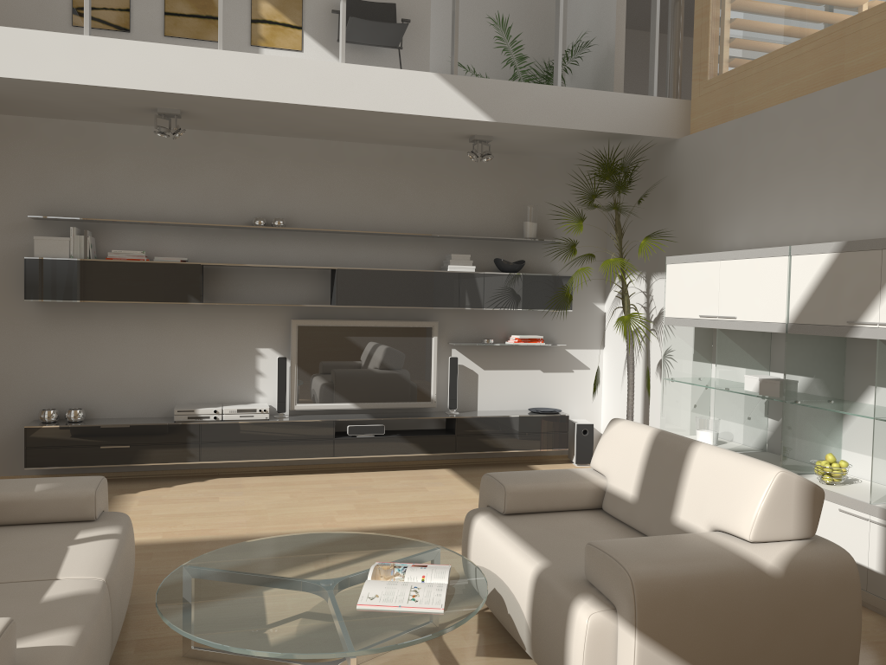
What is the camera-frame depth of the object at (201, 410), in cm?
592.3
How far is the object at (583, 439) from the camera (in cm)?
679.9
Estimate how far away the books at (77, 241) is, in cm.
564.6
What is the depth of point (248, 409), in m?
5.998
